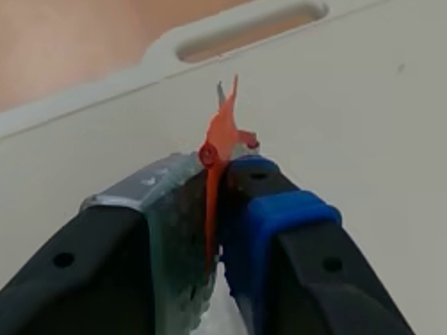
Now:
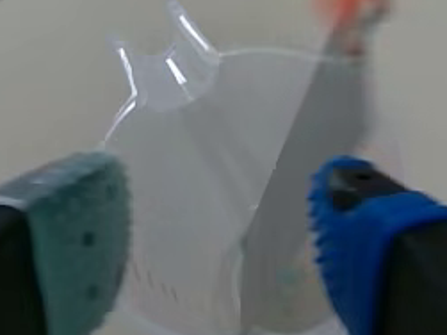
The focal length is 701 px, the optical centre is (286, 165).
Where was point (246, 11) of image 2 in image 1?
hidden
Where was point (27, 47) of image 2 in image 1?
[31, 182]
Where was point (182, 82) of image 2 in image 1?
hidden
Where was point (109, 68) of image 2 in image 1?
hidden
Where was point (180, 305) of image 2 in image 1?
out of view
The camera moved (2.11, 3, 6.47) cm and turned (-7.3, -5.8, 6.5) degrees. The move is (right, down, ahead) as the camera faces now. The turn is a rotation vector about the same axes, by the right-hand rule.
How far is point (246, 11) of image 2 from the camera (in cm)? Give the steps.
Same point in image 1: hidden, so can't triangulate
Depth ~ 32.3 cm
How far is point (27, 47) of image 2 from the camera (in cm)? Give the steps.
Same point in image 1: (31, 182)
Lens distortion: small
With the camera's turn undone = (31, 182) rotated by (7.3, 5.8, -6.5) degrees = (107, 117)
Shift in x = 107 - 27 = 80 px
Pixels from centre = 107 - 286 = -179 px
Depth = (focal length * move right - pixels from centre * move ahead) / shift = (701 * 2.11 - (-179) * 6.47) / 80 = (1479.11 - (-1158.13)) / 80 = 2637.24 / 80 = 33.0 cm
